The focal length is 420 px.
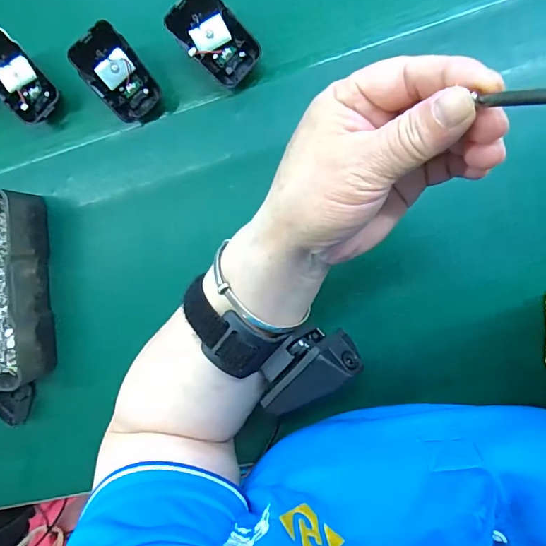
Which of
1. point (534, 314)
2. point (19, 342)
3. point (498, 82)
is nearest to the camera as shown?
point (498, 82)

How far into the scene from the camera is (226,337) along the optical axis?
237 millimetres

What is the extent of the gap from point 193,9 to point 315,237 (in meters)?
0.24

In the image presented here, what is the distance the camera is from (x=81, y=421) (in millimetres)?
403

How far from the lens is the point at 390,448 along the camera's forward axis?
241 mm

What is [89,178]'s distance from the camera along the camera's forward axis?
0.37 meters

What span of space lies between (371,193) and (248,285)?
0.266 ft

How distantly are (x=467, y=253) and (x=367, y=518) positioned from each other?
206 mm

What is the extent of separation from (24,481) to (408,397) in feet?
1.19

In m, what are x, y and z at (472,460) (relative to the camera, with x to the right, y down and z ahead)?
(0.105, 0.099, 0.223)

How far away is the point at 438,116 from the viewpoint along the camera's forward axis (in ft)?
0.51

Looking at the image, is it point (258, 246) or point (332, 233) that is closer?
point (332, 233)

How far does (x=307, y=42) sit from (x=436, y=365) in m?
0.28

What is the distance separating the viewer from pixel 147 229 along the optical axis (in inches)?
14.26

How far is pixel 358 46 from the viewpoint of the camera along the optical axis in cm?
33.0

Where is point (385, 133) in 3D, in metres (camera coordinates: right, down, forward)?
(0.045, -0.057, 0.170)

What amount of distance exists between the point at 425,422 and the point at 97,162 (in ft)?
1.06

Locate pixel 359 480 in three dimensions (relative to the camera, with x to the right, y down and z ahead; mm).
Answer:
(46, 111, 228)

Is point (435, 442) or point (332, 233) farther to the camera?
point (435, 442)

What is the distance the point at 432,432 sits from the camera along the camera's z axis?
0.799 ft

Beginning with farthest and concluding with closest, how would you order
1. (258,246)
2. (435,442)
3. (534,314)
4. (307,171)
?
(534,314)
(435,442)
(258,246)
(307,171)

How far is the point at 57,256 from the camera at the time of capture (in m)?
0.38

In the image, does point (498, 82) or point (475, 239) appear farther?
point (475, 239)
